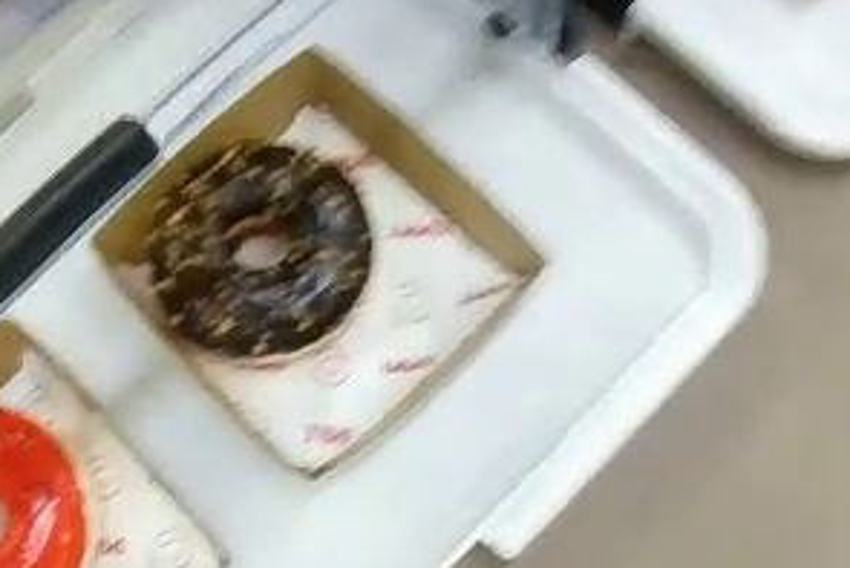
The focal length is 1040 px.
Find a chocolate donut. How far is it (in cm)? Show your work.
Position in the image: (257, 194)
Edges: (148, 249), (370, 249)
Apparent size = 370 - 148 = 222 px
Physical size ≈ 8.9 cm
Distance from the camera = focal length × physical size / apparent size = 1040 × 8.9 / 222 = 41.7 cm
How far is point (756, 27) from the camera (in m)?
0.45
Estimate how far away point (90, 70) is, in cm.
26.2
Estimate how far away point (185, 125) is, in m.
0.26
